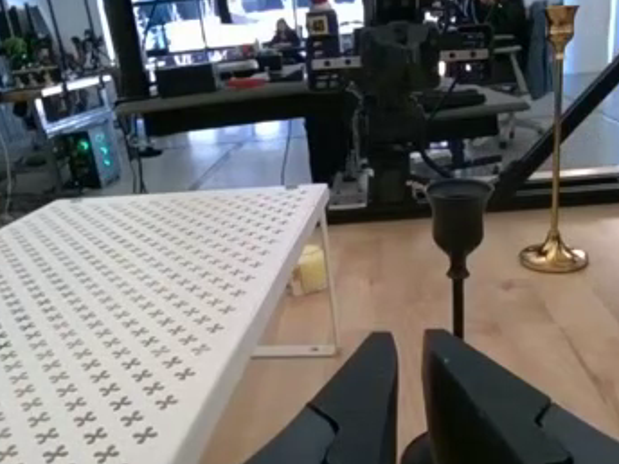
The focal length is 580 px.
Prompt: Teleop check — nudging the hand 8.7 centimetres forward, would it still be short of the black holder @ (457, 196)?
Response: yes

Prompt: Is the black holder sitting left or right of the fingertips?
Response: right

